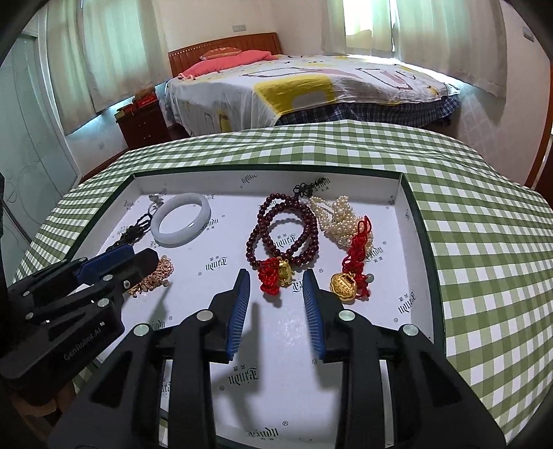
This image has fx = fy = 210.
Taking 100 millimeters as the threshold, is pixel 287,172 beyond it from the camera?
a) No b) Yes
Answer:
b
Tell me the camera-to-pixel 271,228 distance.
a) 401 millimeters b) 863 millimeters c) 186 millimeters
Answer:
c
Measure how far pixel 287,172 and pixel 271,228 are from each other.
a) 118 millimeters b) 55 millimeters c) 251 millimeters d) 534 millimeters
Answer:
b
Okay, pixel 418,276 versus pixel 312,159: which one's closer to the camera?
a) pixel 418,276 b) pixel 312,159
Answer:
a
